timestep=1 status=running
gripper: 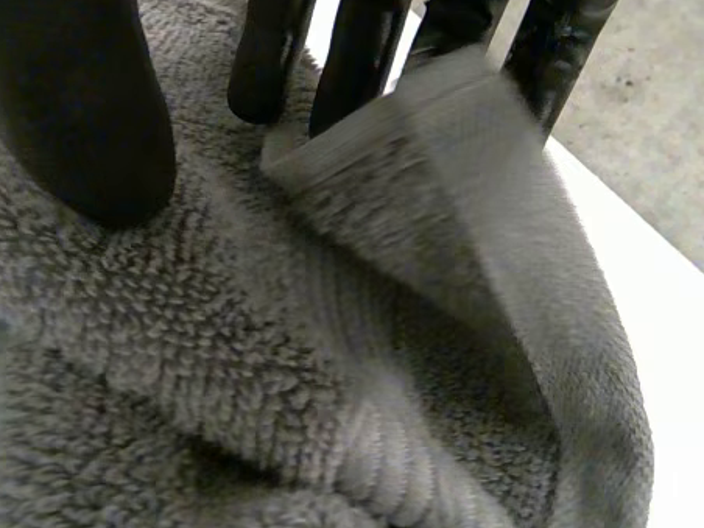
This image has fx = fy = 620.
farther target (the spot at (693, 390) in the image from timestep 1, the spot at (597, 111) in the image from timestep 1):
The spot at (597, 111) in the image from timestep 1
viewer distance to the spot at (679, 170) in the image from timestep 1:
553 mm
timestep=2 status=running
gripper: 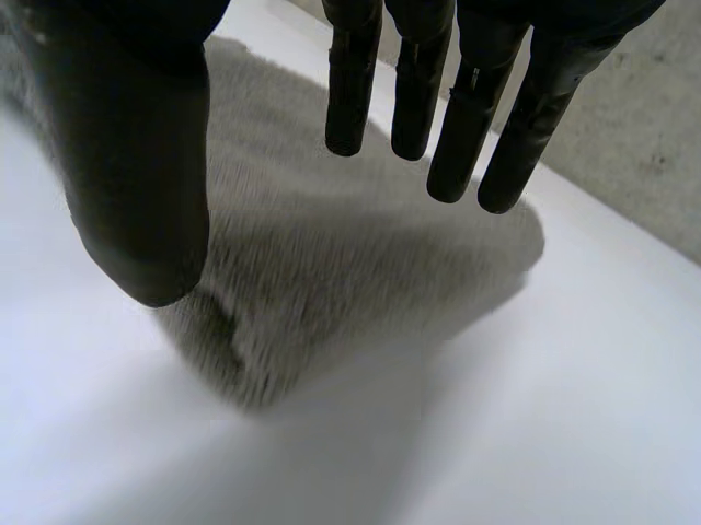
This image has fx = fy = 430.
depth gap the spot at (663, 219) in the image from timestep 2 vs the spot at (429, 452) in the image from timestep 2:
286 mm
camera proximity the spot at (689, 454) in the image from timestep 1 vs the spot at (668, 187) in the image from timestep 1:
The spot at (689, 454) in the image from timestep 1
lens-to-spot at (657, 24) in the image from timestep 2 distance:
492 mm
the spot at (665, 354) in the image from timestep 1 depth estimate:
447 mm
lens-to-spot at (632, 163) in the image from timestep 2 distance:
534 mm
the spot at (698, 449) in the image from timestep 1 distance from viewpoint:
404 mm
